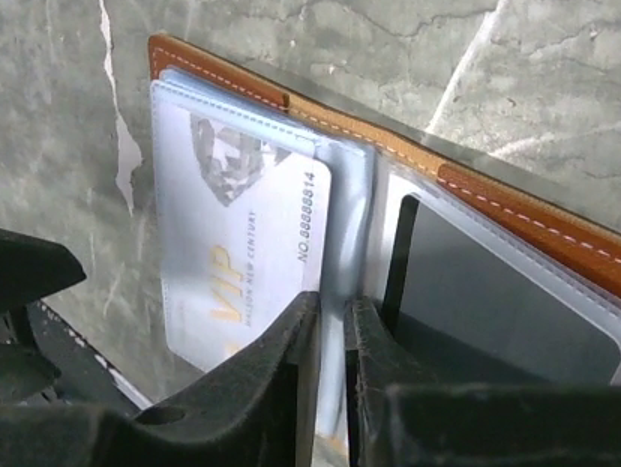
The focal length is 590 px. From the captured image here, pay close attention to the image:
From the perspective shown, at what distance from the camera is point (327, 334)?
0.504 ft

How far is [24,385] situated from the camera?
16.1 cm

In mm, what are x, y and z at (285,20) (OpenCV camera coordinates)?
(-6, -49, 137)

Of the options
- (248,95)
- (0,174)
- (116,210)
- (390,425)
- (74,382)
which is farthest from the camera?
(74,382)

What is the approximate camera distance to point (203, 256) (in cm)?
17.1

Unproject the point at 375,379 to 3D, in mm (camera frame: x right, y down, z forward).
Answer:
(10, 22, 87)

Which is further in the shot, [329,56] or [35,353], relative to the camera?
[35,353]

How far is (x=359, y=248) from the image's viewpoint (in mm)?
137

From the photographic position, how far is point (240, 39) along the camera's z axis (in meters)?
0.151

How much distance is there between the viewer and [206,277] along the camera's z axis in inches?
6.87

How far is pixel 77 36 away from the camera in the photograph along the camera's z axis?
210 mm

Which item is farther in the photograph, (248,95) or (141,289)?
(141,289)

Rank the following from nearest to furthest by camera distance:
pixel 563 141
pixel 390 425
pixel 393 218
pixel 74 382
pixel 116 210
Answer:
1. pixel 390 425
2. pixel 563 141
3. pixel 393 218
4. pixel 116 210
5. pixel 74 382

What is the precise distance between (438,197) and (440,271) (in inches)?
0.61

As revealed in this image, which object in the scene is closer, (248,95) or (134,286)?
(248,95)

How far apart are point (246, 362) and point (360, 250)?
4.8 cm

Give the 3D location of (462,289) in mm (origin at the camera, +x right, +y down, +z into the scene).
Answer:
(31, 11, 118)

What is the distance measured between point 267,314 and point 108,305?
0.142 metres

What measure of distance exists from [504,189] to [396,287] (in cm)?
3.5

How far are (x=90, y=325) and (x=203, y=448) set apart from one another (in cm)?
28.1

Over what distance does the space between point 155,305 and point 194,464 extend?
0.203m

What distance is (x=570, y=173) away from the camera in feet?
0.332

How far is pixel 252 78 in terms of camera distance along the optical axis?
0.485 feet
